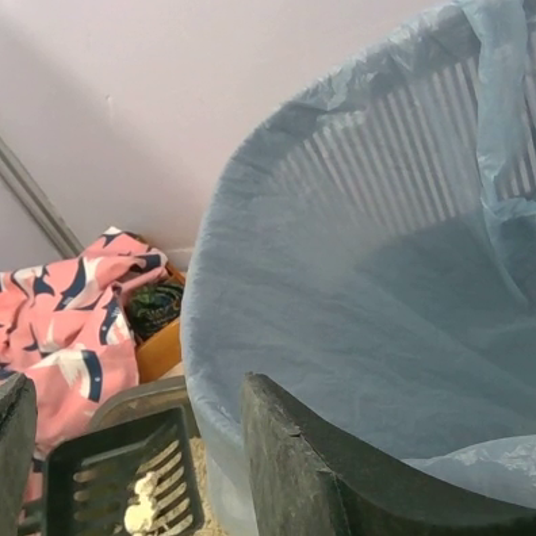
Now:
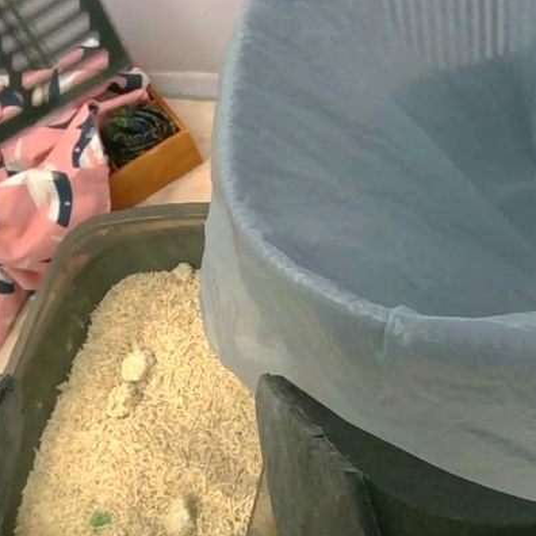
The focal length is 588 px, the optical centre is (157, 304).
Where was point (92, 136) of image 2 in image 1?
[117, 314]
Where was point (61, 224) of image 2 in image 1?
[93, 399]
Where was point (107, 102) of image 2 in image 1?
[129, 282]
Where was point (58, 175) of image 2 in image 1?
[88, 353]
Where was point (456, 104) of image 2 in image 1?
[424, 263]
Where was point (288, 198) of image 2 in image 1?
[248, 366]
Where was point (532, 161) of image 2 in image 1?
[511, 305]
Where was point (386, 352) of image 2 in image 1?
hidden
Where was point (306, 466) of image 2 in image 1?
on the gripper
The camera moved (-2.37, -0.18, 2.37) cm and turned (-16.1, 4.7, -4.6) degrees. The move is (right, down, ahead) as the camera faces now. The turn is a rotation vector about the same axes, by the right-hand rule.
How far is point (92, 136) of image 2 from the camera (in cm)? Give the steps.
Match in image 1: (117, 314)
Lens distortion: small
Without the rotation = (117, 314) rotated by (16.1, -4.7, 4.6) degrees = (72, 139)
Parallax in x = 72 - 92 = -20 px
Pixels from centre = 72 - 157 = -85 px
Depth = (focal length * move right - pixels from centre * move ahead) / parallax = (588 * (-2.37) - (-85) * 2.37) / (-20) = (-1393.56 - (-201.45)) / (-20) = -1192.11 / (-20) = 59.6 cm
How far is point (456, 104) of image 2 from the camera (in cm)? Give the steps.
Match in image 1: (424, 263)
Lens distortion: small
Without the rotation = (424, 263) rotated by (16.1, -4.7, 4.6) degrees = (390, 114)
Parallax in x = 390 - 456 = -66 px
Pixels from centre = 390 - 157 = 233 px
Depth = (focal length * move right - pixels from centre * move ahead) / parallax = (588 * (-2.37) - 233 * 2.37) / (-66) = (-1393.56 - 552.21) / (-66) = -1945.77 / (-66) = 29.5 cm
